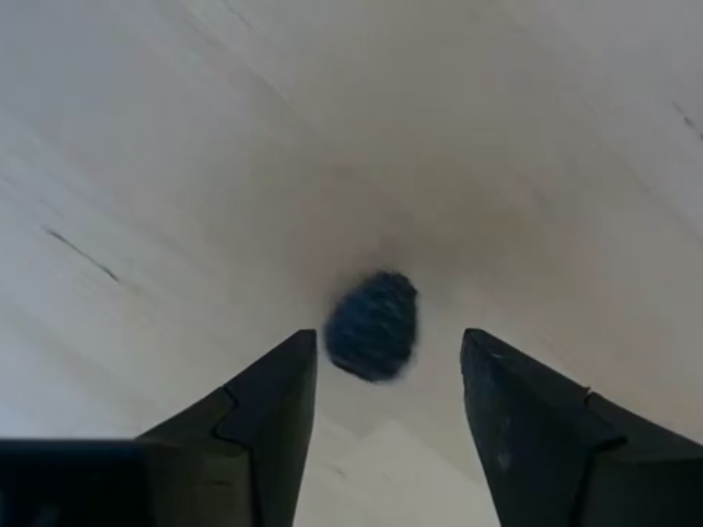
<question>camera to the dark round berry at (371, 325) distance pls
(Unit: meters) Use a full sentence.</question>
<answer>The dark round berry at (371, 325) has a depth from the camera of 0.127 m.</answer>
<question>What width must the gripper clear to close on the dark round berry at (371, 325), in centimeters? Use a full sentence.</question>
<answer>Width-wise, the dark round berry at (371, 325) comes in at 2.5 cm.</answer>
